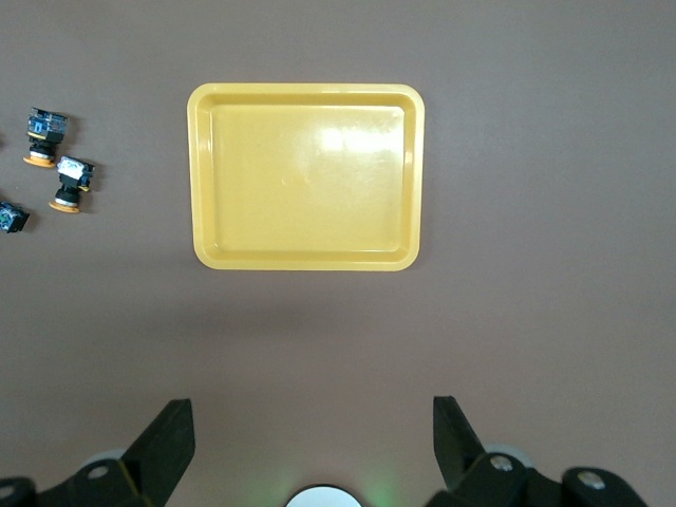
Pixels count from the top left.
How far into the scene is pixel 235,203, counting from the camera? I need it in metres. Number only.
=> 0.620
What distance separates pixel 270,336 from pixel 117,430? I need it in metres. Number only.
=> 0.319
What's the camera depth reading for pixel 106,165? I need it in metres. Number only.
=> 0.615
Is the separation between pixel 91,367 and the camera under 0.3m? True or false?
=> False.
